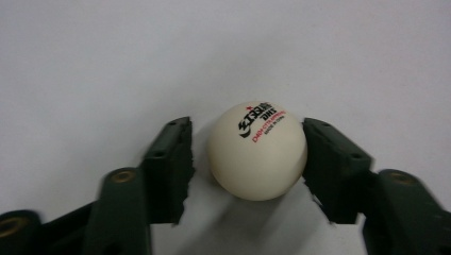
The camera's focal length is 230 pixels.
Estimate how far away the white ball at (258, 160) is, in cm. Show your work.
Real size ≈ 3.3 cm
Edge pixels: (247, 102), (267, 199)
Size in the image = √((267 - 247)² + (199 - 102)²) = 99 px
Depth = focal length · real size / size in the image = 230 · 3.3 / 99 = 7.7 cm
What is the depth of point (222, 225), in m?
0.105
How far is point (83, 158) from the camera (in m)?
0.113
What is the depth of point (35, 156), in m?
0.113
